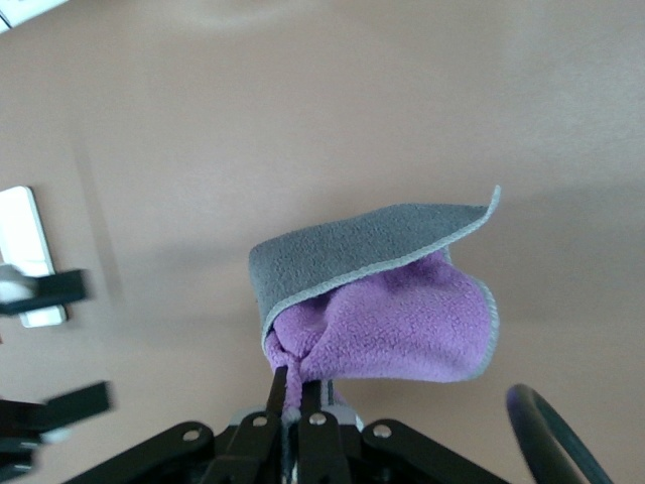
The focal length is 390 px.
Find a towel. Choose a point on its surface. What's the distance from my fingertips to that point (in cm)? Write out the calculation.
Where the fingertips would meet: at (299, 385), depth ≈ 16.4 cm
Towel: at (364, 296), depth ≈ 15.6 cm
Ahead = object depth − fingertip depth = 15.6 − 16.4 = -0.8 cm
Right of the fingertips ≈ 2.6 cm
Down from the fingertips ≈ -3.8 cm
Straight-line distance = √(ahead² + right² + down²) = √((-0.8)² + 2.6² + (-3.8)²) = 4.7 cm
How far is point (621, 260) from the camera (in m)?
0.370
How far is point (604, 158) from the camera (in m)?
0.361
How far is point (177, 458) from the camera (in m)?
0.101
